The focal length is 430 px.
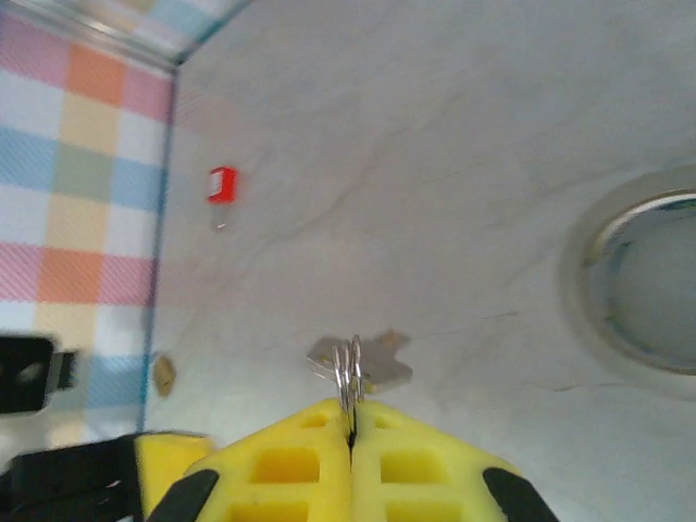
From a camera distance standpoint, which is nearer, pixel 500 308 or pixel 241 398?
pixel 500 308

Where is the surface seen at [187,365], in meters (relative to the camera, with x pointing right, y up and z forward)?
(-0.225, -0.149, 0.615)

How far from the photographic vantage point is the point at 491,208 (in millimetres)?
303

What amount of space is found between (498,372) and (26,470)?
0.892ft

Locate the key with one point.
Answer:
(365, 361)

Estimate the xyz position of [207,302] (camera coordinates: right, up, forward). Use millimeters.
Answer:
(-189, -56, 593)

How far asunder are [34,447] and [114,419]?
0.115 m

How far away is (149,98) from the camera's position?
0.801m

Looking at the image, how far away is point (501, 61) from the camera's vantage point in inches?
12.20

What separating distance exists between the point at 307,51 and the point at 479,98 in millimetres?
252

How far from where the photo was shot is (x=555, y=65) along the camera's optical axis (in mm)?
281

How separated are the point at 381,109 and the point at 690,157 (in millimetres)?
240

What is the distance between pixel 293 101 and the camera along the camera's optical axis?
0.498 metres

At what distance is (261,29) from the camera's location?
0.573 m

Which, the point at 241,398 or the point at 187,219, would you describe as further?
the point at 187,219

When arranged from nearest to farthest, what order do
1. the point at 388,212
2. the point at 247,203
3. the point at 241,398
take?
the point at 388,212, the point at 241,398, the point at 247,203

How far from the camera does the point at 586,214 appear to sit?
8.35 inches

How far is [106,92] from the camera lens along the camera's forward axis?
0.749 m
